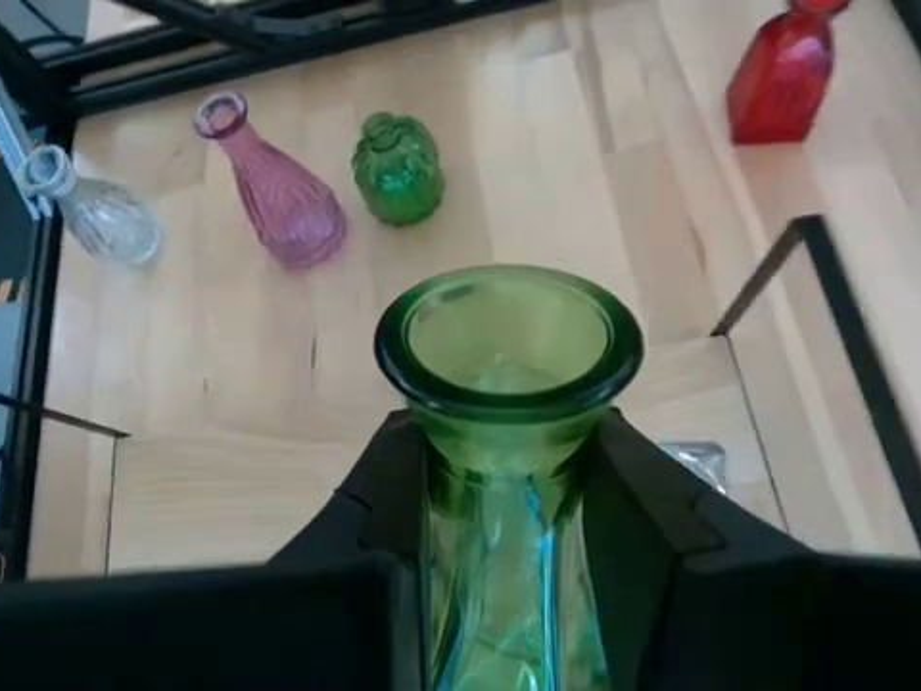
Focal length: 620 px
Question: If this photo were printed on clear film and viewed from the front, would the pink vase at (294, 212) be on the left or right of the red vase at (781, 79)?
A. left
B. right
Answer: A.

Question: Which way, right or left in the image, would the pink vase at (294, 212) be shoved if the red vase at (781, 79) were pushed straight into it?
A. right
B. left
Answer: B.

